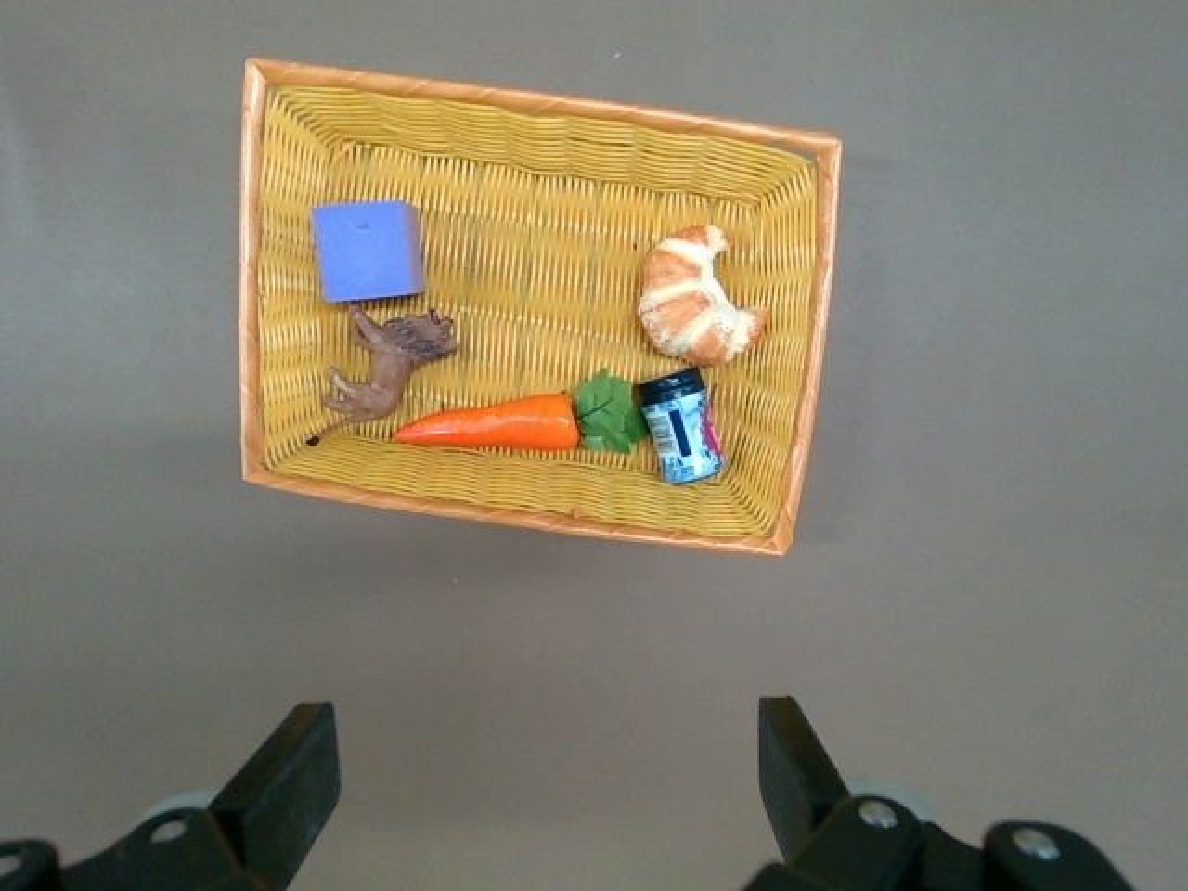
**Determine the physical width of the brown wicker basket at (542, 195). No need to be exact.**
In reality, the brown wicker basket at (542, 195) is 391 mm wide.

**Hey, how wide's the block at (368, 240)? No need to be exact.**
The breadth of the block at (368, 240) is about 65 mm.

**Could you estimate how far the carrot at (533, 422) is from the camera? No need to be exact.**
The estimated depth of the carrot at (533, 422) from the camera is 521 mm.

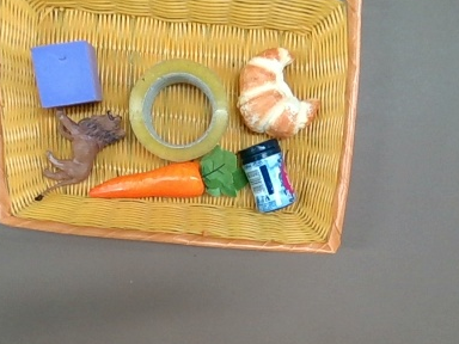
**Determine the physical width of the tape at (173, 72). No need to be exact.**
In reality, the tape at (173, 72) is 109 mm wide.

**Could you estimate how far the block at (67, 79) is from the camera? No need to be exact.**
The estimated depth of the block at (67, 79) from the camera is 493 mm.

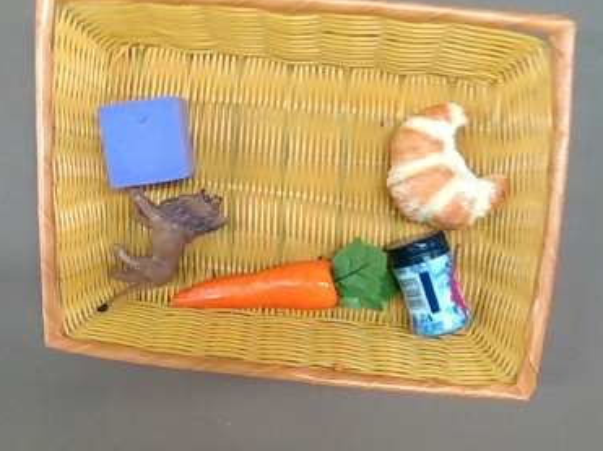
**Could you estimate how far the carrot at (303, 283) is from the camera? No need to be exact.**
The estimated depth of the carrot at (303, 283) from the camera is 509 mm.

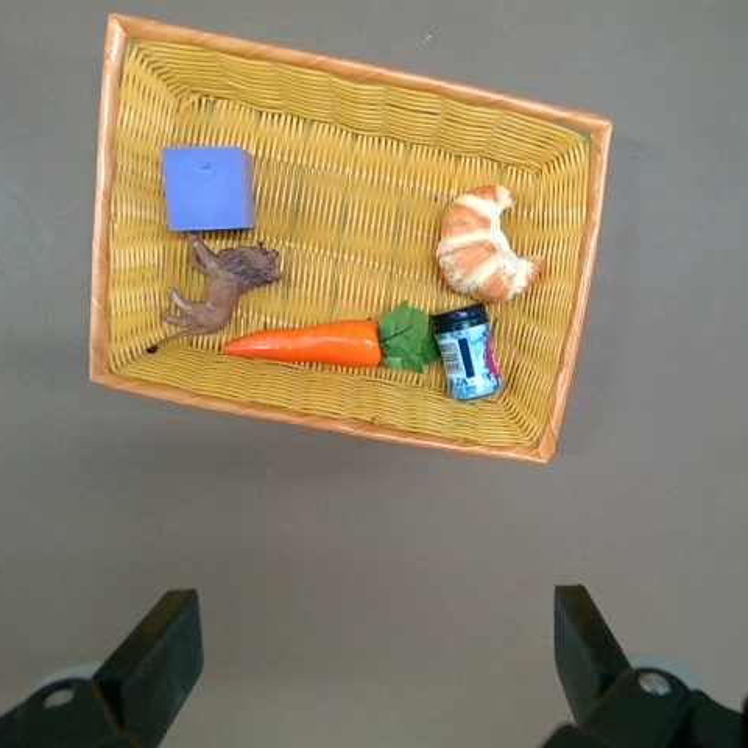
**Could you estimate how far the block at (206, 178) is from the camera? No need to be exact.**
The estimated depth of the block at (206, 178) from the camera is 464 mm.

